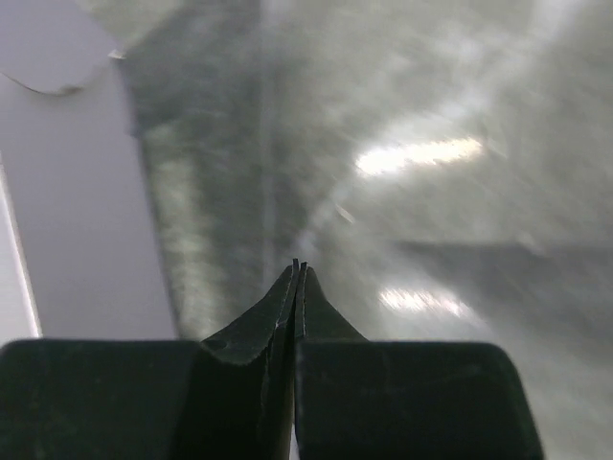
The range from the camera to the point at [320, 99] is 171 millimeters.
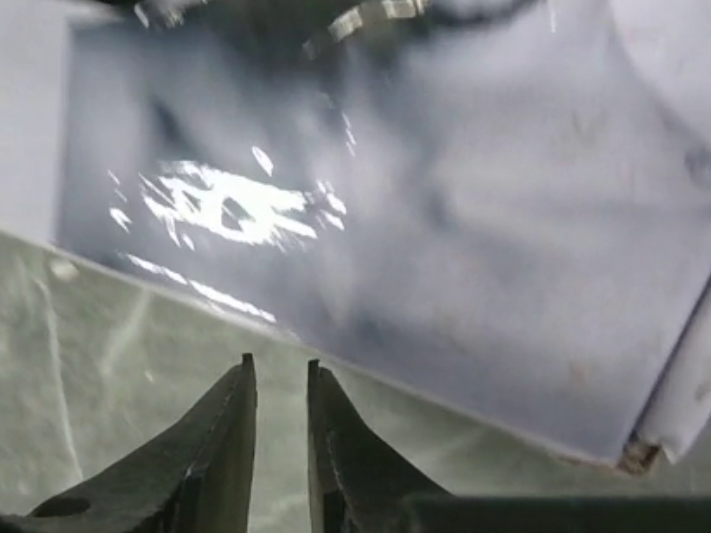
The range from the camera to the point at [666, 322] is 82 millimeters.
